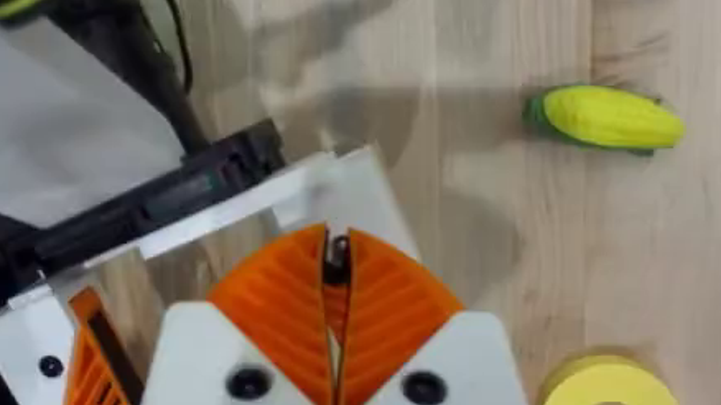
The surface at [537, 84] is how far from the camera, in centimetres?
38.7

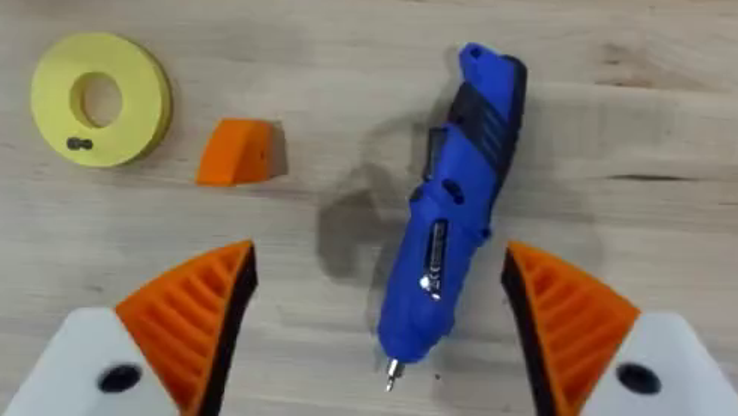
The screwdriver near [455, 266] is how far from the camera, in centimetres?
34.3

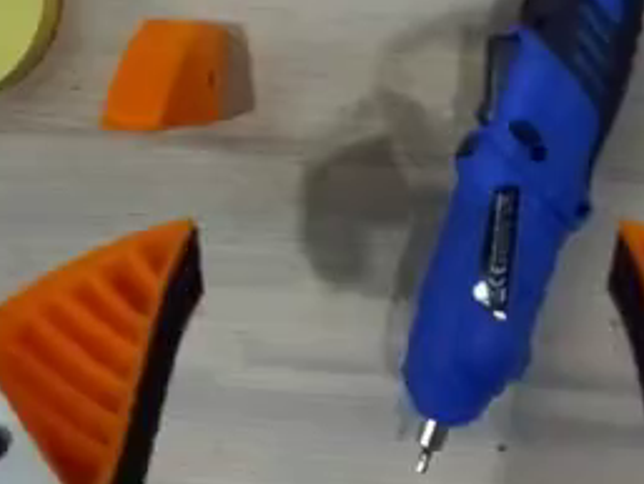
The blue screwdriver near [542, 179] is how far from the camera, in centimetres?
33.4

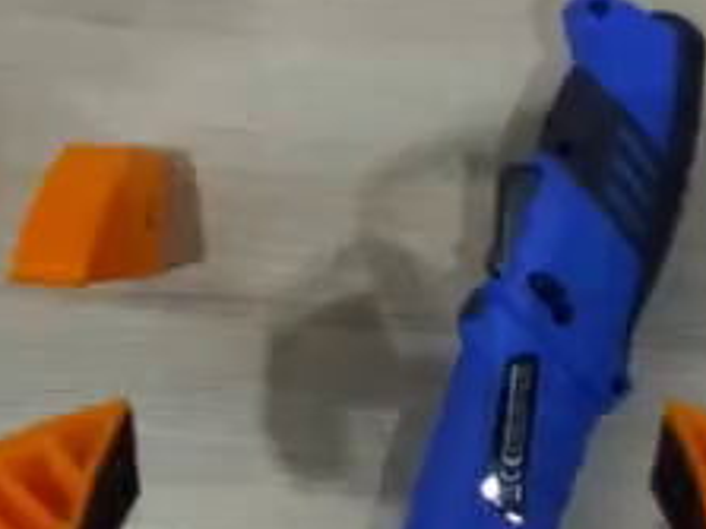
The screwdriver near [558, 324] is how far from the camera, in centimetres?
33.8

